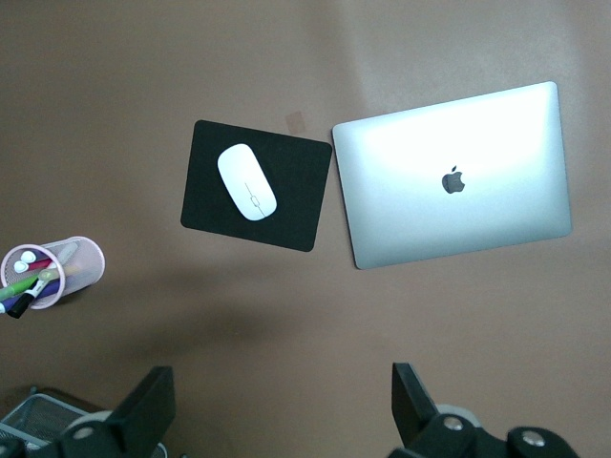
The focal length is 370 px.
Before approaching the silver-grey laptop, the arm must first move 21.5 cm right and 10.9 cm up.
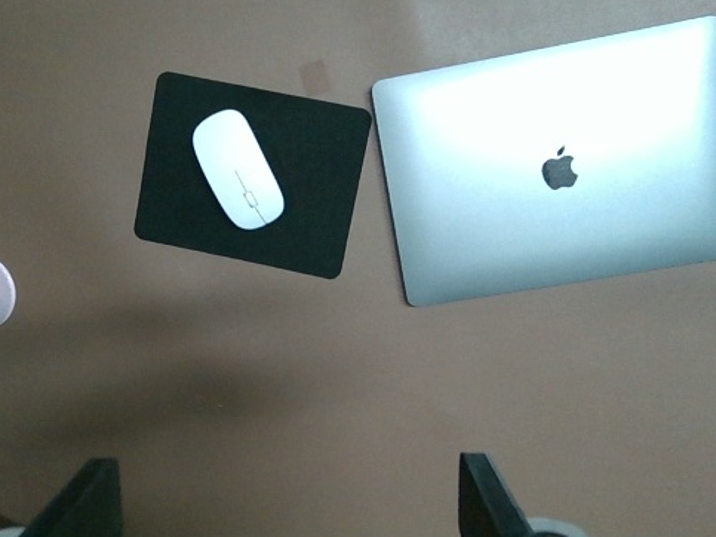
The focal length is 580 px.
Before approaching the silver-grey laptop, the arm must first move 23.0 cm right and 11.0 cm up.
